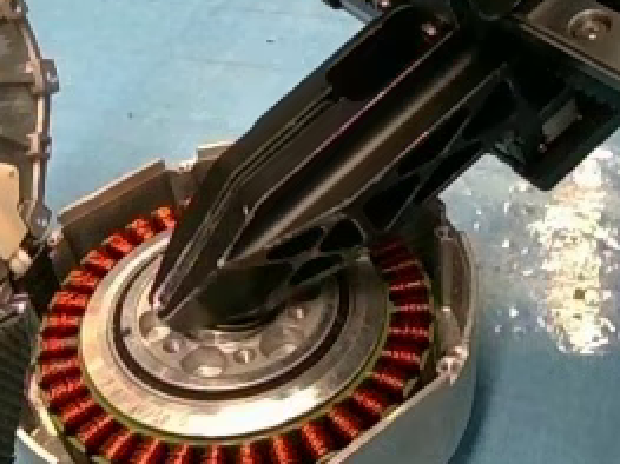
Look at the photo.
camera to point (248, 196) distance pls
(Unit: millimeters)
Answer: 162 millimeters
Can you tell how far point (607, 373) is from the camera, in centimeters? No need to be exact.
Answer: 20 centimeters
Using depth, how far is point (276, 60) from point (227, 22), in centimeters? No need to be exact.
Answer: 3 centimeters
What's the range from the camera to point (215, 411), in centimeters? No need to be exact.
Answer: 16 centimeters
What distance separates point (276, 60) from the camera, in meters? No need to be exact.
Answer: 0.31 meters
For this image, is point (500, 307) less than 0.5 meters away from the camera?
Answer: Yes
